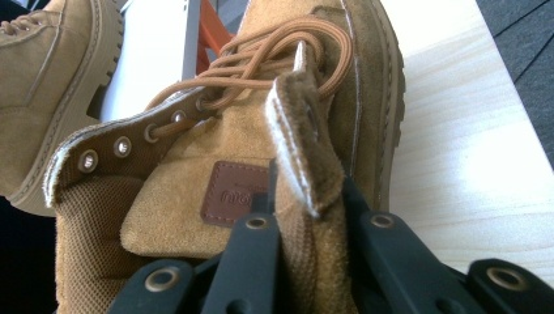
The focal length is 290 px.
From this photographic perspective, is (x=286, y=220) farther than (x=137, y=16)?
No

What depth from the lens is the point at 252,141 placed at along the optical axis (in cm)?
12.2

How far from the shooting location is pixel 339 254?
0.067m

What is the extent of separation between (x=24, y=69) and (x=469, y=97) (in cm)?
39.9

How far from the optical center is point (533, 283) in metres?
0.055

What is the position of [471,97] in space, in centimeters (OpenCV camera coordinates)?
(17.1, -5.2, 24.7)

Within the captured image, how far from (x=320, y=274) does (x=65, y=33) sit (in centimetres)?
35.1

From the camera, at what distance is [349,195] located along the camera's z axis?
0.284 feet

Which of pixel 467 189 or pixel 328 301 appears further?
pixel 467 189

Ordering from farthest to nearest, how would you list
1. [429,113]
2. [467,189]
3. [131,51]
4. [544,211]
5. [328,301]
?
[131,51]
[429,113]
[467,189]
[544,211]
[328,301]

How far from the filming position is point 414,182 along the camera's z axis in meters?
0.261

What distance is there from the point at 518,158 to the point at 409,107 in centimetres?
9.6

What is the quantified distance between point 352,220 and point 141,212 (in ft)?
0.228

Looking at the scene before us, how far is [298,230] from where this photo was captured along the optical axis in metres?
0.068

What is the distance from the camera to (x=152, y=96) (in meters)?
0.249

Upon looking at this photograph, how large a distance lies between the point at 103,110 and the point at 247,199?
28.5 cm

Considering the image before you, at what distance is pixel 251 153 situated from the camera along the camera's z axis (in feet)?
0.390

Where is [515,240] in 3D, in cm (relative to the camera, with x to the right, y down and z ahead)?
(17.7, 6.2, 20.8)

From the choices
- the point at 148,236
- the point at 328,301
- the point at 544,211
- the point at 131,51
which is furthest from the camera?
the point at 131,51

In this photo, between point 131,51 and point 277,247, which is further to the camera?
point 131,51

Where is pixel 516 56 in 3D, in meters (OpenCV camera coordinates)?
(0.728, -0.302, 0.854)

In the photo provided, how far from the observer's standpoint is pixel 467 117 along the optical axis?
0.246 m

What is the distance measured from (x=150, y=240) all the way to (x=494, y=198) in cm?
24.8
